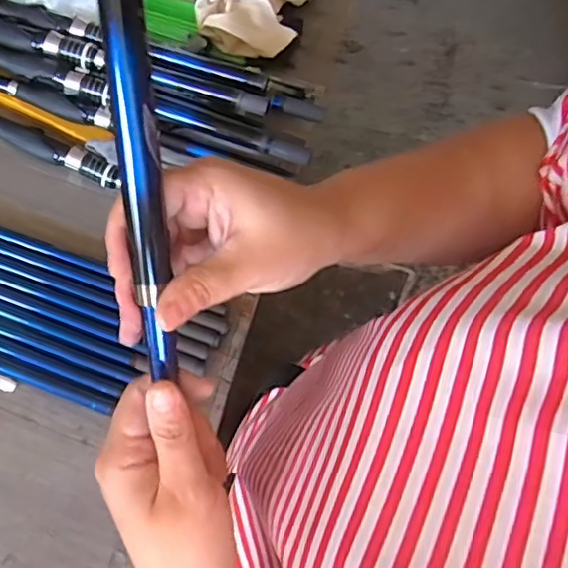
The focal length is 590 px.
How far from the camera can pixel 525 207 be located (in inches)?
15.07

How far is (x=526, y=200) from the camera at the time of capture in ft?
1.25

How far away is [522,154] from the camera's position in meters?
0.38

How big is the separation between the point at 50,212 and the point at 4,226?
51 mm

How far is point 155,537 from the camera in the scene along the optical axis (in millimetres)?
274

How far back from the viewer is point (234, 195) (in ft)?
0.88

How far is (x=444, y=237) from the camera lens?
1.190ft

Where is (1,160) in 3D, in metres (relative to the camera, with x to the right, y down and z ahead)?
(-0.321, -0.139, 0.602)

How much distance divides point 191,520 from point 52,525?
0.30m

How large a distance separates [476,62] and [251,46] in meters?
1.49

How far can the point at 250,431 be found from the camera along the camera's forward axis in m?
0.53

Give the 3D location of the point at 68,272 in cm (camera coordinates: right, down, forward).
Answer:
(-22.1, -1.2, 56.5)

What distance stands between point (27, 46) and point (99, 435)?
0.42 m

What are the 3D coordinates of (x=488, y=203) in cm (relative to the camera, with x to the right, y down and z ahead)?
(11.1, -4.9, 36.4)

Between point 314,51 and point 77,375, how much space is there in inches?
19.66

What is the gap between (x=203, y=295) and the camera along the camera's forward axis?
265mm

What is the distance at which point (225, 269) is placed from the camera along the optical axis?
26.9cm
